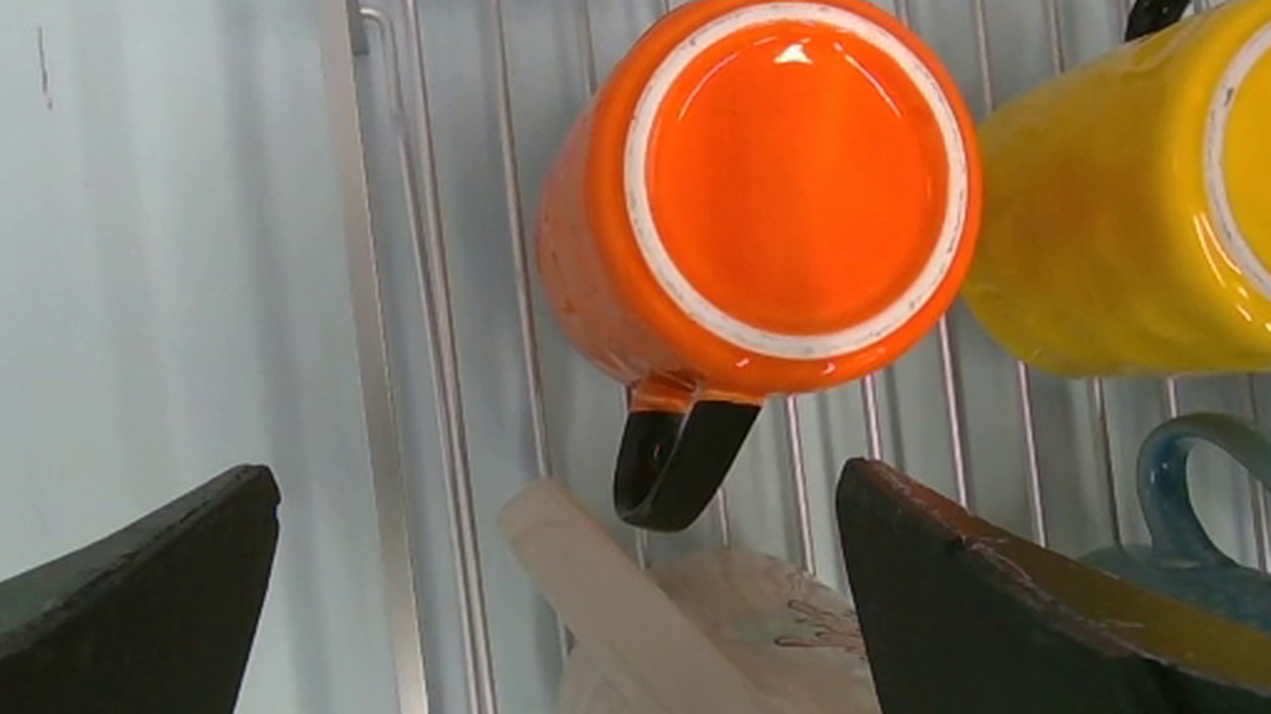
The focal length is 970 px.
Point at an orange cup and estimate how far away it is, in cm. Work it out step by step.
Location: (764, 192)
Edge pixels: (610, 76), (853, 379)
Span in pixels = sqrt((853 - 610)**2 + (379 - 76)**2) = 388 px
Real span ~ 7.6 cm
Distance = focal length * real span / span in pixels = 970 * 7.6 / 388 = 19.0 cm
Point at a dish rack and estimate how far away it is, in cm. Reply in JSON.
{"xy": [466, 60], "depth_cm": 30.7}
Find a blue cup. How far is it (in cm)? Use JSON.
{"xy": [1180, 565], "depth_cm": 26.0}
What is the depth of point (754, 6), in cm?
18.8
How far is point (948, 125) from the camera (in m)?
0.193
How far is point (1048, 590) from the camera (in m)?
0.092
